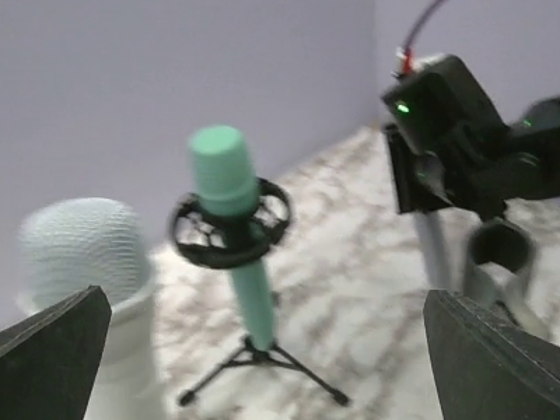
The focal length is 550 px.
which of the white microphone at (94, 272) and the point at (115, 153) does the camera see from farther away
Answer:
the point at (115, 153)
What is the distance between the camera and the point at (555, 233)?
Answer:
about 78.9 centimetres
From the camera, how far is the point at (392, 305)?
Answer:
about 72.4 centimetres
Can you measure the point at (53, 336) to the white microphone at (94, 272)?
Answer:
about 7.5 centimetres
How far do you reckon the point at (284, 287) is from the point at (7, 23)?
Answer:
about 47.1 centimetres
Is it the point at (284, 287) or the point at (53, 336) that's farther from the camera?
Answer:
the point at (284, 287)
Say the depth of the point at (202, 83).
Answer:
about 82.2 centimetres
